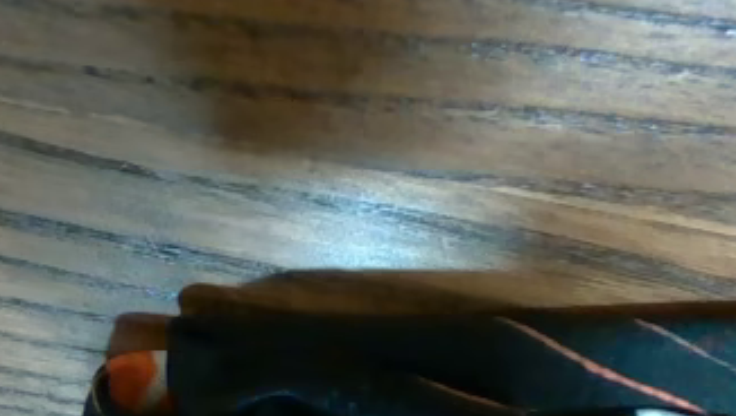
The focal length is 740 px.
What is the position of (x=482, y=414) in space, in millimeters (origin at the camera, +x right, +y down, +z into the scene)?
(13, 23, 81)

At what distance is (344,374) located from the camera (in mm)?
82

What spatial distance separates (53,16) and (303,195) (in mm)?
29

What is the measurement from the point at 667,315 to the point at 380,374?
0.112 feet

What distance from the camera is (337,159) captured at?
7.5cm

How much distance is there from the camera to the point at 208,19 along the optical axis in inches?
2.70

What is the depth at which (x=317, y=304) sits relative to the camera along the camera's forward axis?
3.34 inches

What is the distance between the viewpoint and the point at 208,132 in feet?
0.244

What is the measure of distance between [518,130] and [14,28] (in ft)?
0.159

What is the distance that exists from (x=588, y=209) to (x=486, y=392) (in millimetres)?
24

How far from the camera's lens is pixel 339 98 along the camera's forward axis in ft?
0.237

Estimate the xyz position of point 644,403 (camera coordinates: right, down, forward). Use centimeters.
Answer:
(3.3, 2.3, 8.5)

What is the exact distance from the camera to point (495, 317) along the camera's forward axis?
8.5cm

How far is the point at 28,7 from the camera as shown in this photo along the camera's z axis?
0.224 feet

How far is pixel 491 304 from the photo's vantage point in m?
0.084

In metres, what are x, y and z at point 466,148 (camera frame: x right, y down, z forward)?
(0.010, -0.006, 0.075)

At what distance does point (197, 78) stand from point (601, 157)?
41 mm

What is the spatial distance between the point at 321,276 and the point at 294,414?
1.6 centimetres
